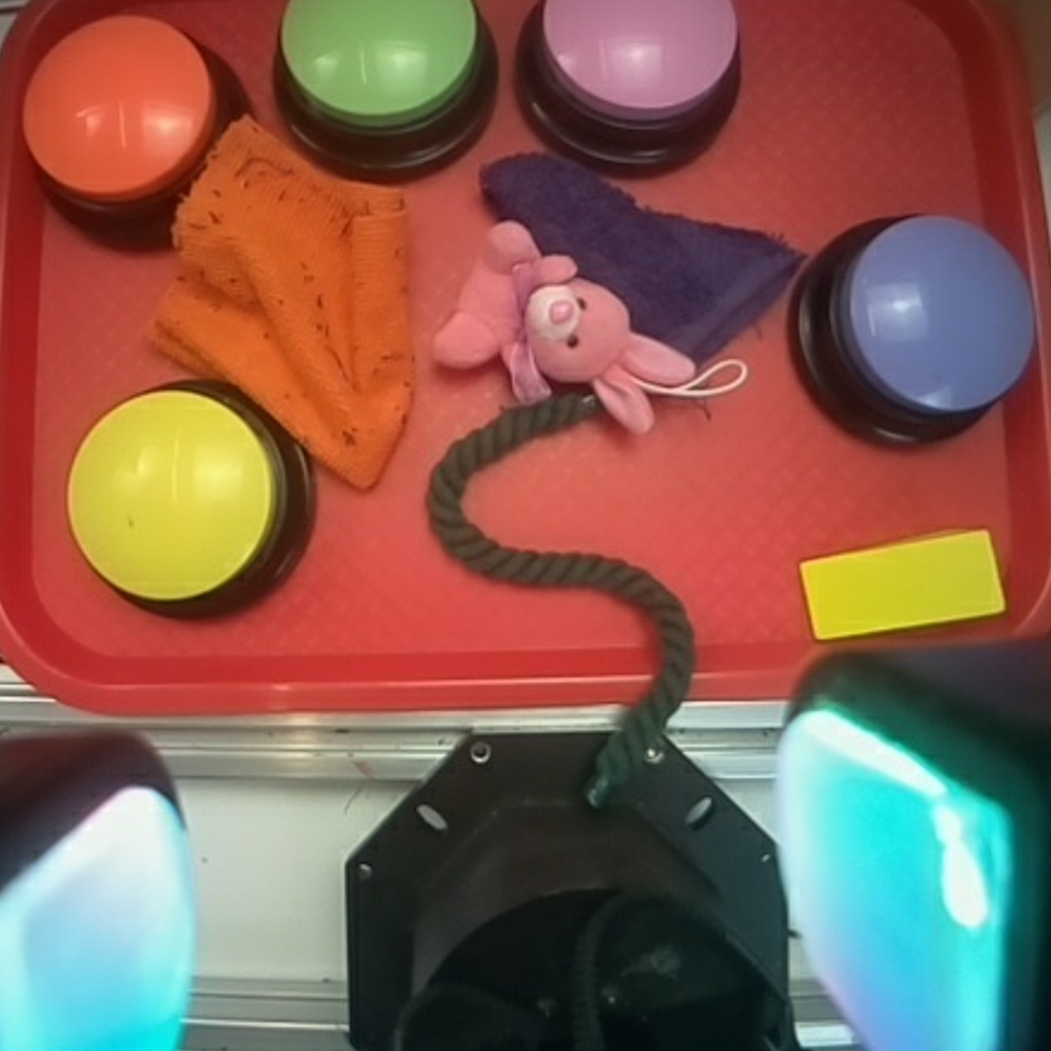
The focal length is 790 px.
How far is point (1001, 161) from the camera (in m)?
0.306
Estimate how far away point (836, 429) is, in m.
0.302
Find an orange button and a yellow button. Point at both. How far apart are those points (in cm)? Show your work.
Orange button: pixel (123, 113), depth ~ 27.1 cm
Yellow button: pixel (175, 494), depth ~ 25.9 cm
Gap in the image plane ~ 13.7 cm
Depth gap = 27.1 - 25.9 = 1.2 cm
Total distance = sqrt(gap in the image plane**2 + depth gap**2) = sqrt(13.7**2 + 1.2**2) = 13.8 cm
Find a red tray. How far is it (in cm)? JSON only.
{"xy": [487, 642], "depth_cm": 29.4}
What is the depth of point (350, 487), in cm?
29.6
